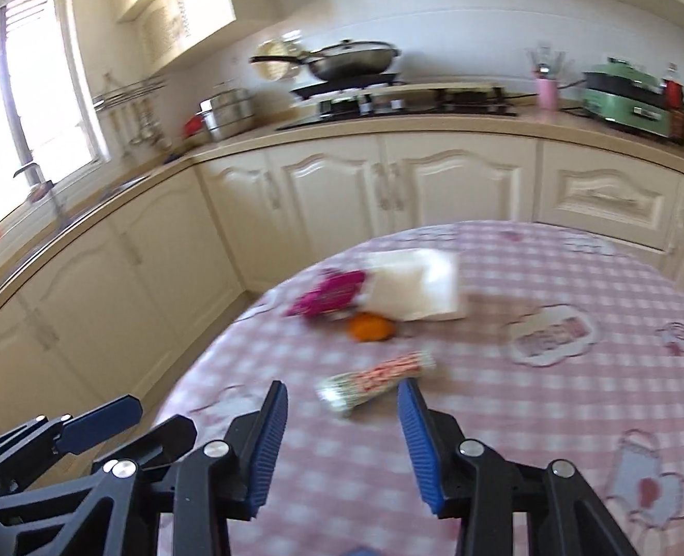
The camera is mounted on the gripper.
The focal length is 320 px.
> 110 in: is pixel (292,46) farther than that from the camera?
Nope
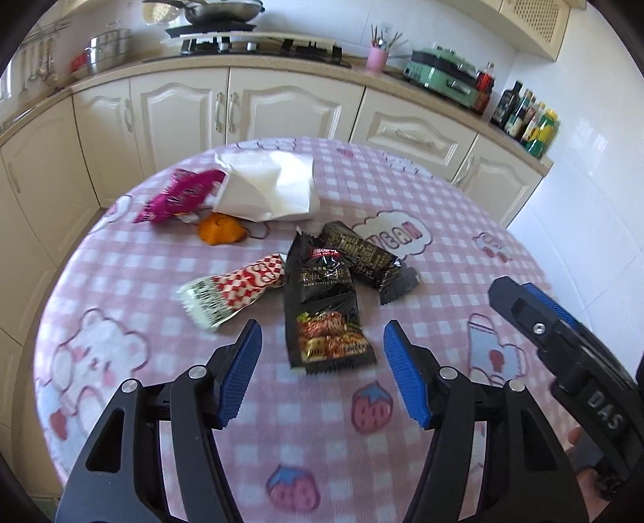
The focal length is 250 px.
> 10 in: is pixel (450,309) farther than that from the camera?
Nope
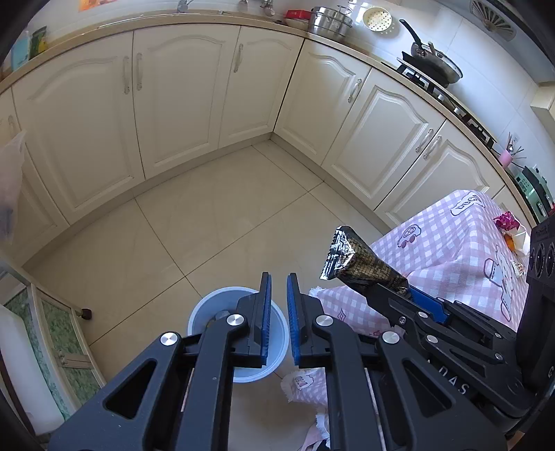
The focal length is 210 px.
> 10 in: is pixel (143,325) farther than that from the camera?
Yep
